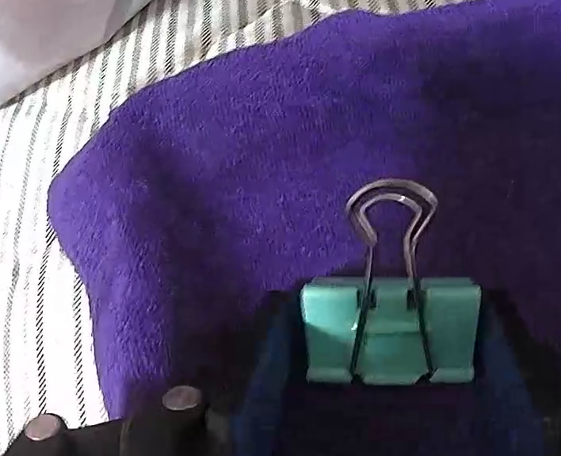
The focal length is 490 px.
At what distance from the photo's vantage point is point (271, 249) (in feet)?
0.438

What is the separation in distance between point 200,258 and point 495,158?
0.090 meters

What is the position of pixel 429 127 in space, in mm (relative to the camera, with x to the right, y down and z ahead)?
(43, -30, 136)

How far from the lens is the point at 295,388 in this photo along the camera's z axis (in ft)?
0.395

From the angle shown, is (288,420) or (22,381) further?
(22,381)

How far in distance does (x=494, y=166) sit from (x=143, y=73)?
14.0 centimetres

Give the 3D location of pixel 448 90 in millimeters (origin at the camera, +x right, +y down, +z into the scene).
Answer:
(48, -40, 132)

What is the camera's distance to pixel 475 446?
105mm

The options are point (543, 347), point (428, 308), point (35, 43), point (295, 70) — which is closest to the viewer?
point (543, 347)

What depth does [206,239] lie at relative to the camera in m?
0.126

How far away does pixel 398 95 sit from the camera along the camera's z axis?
13.1 cm

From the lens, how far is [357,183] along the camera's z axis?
13.7cm

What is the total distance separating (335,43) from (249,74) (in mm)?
25

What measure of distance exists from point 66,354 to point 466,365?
0.120m

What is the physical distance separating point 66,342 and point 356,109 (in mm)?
117

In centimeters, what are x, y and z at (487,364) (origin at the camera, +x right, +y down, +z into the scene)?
(4.2, 3.0, 9.3)

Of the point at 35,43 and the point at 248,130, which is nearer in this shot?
the point at 248,130

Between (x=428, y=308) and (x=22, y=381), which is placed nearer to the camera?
(x=428, y=308)

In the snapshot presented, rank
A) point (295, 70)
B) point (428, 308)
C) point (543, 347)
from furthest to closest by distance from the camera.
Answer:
point (295, 70)
point (428, 308)
point (543, 347)

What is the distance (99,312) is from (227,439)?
55 mm

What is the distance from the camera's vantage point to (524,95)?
135 millimetres

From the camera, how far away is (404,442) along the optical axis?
4.32 inches

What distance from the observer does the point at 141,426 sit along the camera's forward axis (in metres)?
0.073
